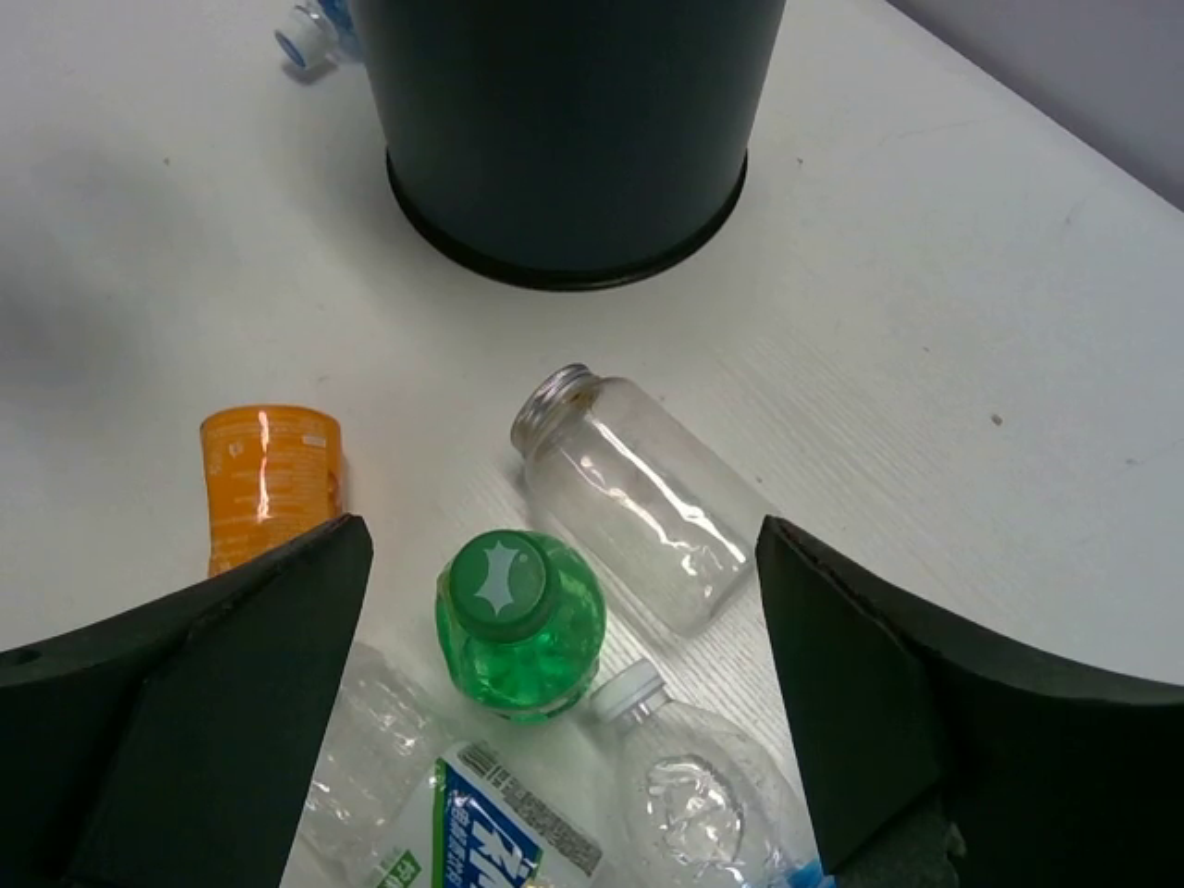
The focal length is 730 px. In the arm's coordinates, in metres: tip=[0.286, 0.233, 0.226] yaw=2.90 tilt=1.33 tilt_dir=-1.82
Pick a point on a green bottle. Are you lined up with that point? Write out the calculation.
Green bottle: at (520, 629)
Going straight down, the gripper lands at: (566, 619)
Offset right in the picture ≈ -0.013 m
Offset up in the picture ≈ -0.006 m
Picture right, in the arm's axes = (cos(yaw), sin(yaw)) = (cos(2.90), sin(2.90)) = (-0.971, 0.239)
Picture up, in the arm's axes = (-sin(yaw), cos(yaw)) = (-0.239, -0.971)
Move = offset right · picture right + offset up · picture up = -0.013 · (-0.971, 0.239) + (-0.006) · (-0.239, -0.971) = (0.014, 0.003) m
New position = tip + move = (0.286, 0.233) + (0.014, 0.003) = (0.300, 0.236) m
Distance to move = √(0.014² + 0.003²) = 0.014 m
Lined up (within 0.02 m)? 0.014 < 0.02, so yes
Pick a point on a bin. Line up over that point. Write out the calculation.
Bin: at (555, 130)
Going straight down, the gripper lands at: (566, 619)
Offset right in the picture ≈ -0.010 m
Offset up in the picture ≈ 0.226 m
Picture right, in the arm's axes = (cos(yaw), sin(yaw)) = (cos(2.90), sin(2.90)) = (-0.971, 0.239)
Picture up, in the arm's axes = (-sin(yaw), cos(yaw)) = (-0.239, -0.971)
Move = offset right · picture right + offset up · picture up = -0.010 · (-0.971, 0.239) + 0.226 · (-0.239, -0.971) = (-0.044, -0.222) m
New position = tip + move = (0.286, 0.233) + (-0.044, -0.222) = (0.242, 0.011) m
Distance to move = √((-0.044)² + (-0.222)²) = 0.226 m
Already lined up (within 0.02 m)? 0.226 ≥ 0.02, so no
